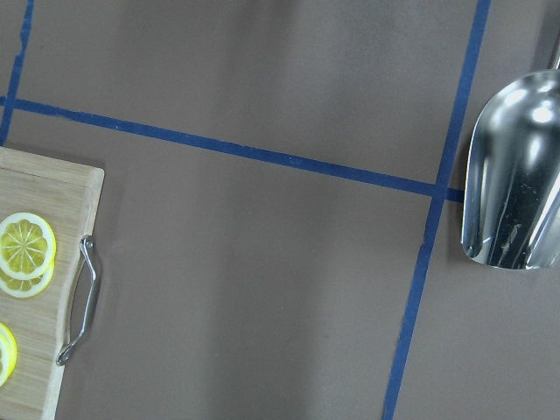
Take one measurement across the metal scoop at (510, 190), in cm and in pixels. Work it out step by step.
True size ≈ 13.8 cm
Edges: (510, 83), (510, 269)
Apparent size = 269 - 83 = 186 px
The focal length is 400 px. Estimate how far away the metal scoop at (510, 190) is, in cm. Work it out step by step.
Distance from the camera = focal length · true size / apparent size = 400 · 13.8 / 186 = 29.7 cm
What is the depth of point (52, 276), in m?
0.36
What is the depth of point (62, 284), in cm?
35.7
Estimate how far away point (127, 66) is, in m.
0.37
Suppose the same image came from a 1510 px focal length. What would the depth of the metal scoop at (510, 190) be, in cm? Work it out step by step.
Distance from the camera = focal length · true size / apparent size = 1510 · 13.8 / 186 = 112.0 cm
